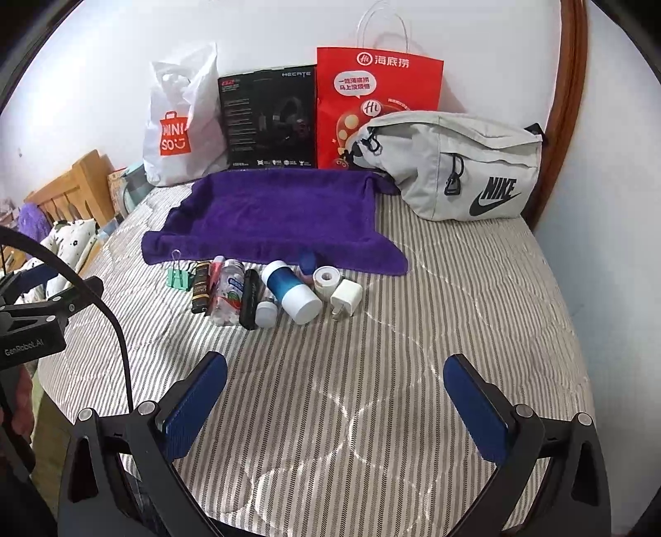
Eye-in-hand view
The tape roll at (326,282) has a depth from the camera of 280 mm.
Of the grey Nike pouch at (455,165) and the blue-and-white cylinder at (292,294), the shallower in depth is the blue-and-white cylinder.
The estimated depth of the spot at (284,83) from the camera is 372 mm.
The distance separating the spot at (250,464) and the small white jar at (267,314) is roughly 156 mm.
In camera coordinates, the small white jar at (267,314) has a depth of 262 mm.
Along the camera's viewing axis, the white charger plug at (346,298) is 270 mm out.
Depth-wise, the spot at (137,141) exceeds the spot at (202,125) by 135 mm.
